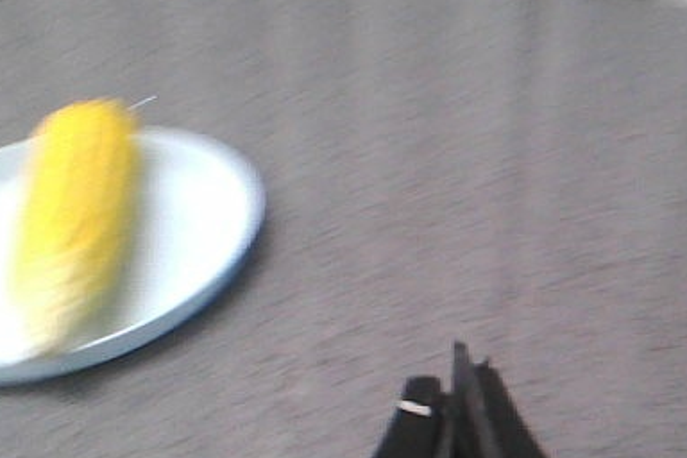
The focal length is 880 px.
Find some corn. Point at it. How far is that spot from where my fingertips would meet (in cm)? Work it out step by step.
Where the fingertips would meet: at (462, 441), depth ≈ 11.7 cm
Corn: at (81, 176), depth ≈ 41.8 cm
Ahead = object depth − fingertip depth = 41.8 − 11.7 = 30.1 cm
Right of the fingertips ≈ -17.2 cm
Down from the fingertips ≈ -4.3 cm
Straight-line distance = √(ahead² + right² + down²) = √(30.1² + (-17.2)² + (-4.3)²) = 34.9 cm
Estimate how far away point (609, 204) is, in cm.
48.5
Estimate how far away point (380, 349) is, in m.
0.39
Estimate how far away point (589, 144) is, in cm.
53.9
